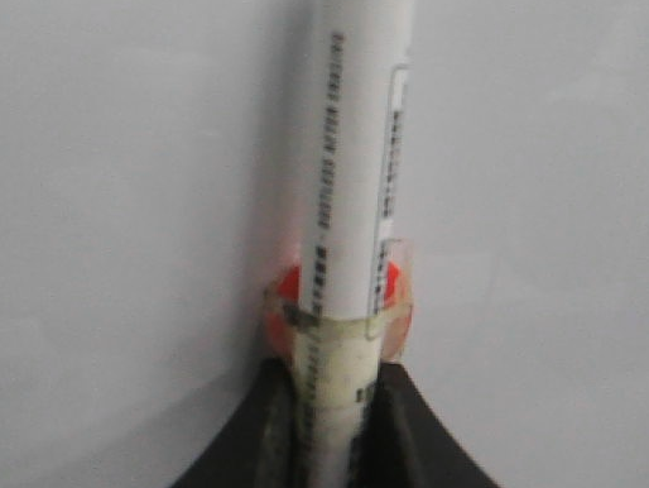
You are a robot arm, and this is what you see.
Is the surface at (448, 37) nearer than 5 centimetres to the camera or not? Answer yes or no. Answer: No
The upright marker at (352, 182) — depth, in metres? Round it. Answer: Depth: 0.09 metres.
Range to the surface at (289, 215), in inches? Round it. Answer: It's about 5 inches away.
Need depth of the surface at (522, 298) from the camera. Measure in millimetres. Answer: That's 153 millimetres.
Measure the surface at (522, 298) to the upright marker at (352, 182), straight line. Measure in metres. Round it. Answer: 0.08 metres or so.
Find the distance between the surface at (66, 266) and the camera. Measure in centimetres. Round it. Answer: The depth is 11 centimetres.
